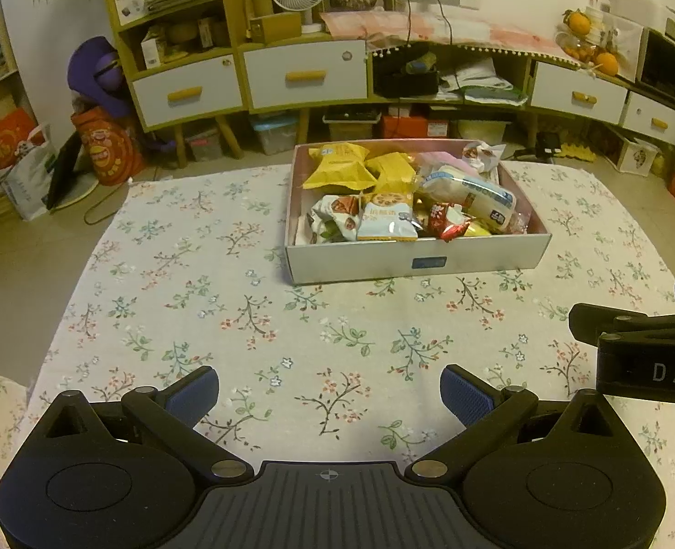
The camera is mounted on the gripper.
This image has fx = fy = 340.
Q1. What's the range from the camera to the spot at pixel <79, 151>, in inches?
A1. The spot at pixel <79, 151> sits about 46.9 in away.

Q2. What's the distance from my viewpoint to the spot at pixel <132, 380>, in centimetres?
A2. About 25.9 cm.

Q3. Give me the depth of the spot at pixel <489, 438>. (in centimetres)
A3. It's about 6.8 cm away.

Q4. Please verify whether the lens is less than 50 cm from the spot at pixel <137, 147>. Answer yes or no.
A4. No

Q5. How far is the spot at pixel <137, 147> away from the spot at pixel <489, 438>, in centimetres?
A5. roughly 145.6 cm

